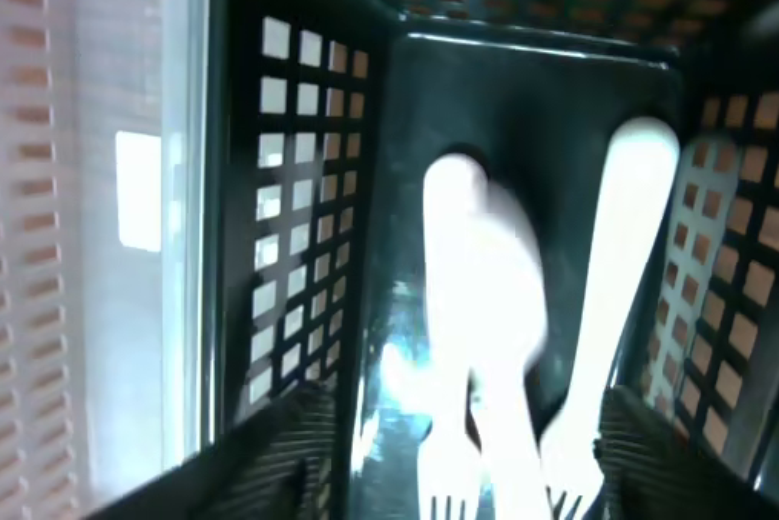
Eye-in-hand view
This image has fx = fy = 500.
I'm trying to aim at the black container located at <499, 60> — tell me the sideways and up/down shift. Tell me briefly. -> Move the gripper 0.012 m right and 0.057 m up.
In the image from the wrist camera, what shift lines the gripper up on the fork located at <641, 157>? Tell me briefly. -> Adjust 0.054 m right and 0.032 m up.
I need the approach-axis distance from the fingertips to the black container located at <499, 60>. Tell me briefly. -> 0.102 m or so.
How far does the camera sit from the fork located at <641, 157>? Tell me briefly. -> About 0.150 m.
